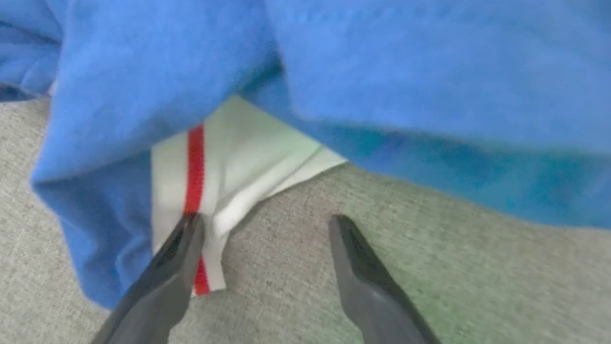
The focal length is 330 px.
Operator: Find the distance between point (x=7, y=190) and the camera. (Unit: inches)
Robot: 4.0
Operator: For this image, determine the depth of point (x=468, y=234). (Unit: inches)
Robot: 4.1
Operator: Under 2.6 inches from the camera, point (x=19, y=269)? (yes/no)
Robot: no
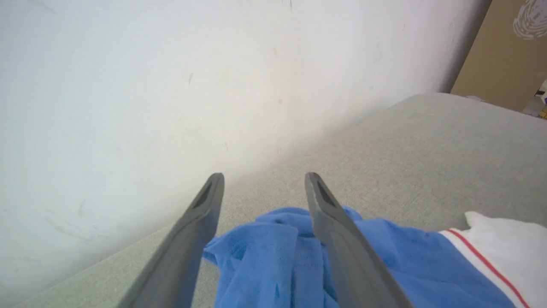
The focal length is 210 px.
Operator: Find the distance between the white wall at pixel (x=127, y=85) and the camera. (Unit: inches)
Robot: 9.9
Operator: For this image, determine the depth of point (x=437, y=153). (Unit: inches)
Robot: 11.9
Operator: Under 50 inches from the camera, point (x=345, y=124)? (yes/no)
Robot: yes
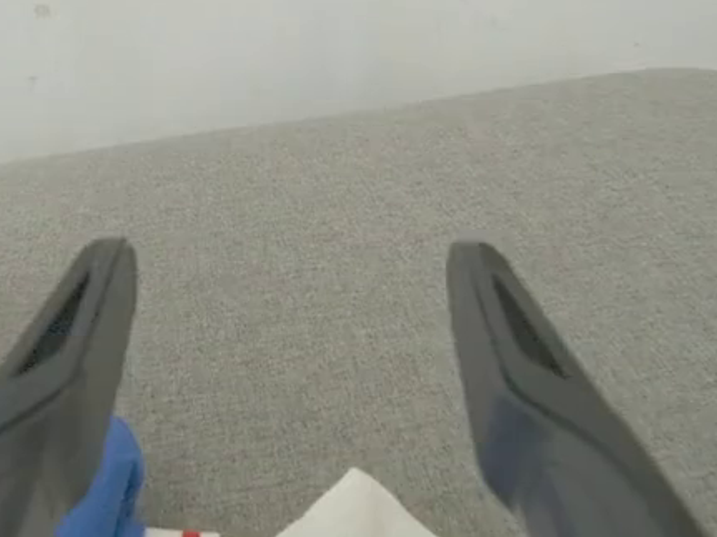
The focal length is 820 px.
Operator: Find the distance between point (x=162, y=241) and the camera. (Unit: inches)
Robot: 13.3
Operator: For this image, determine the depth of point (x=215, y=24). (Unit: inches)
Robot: 21.5
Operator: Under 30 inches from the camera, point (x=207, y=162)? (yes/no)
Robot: yes
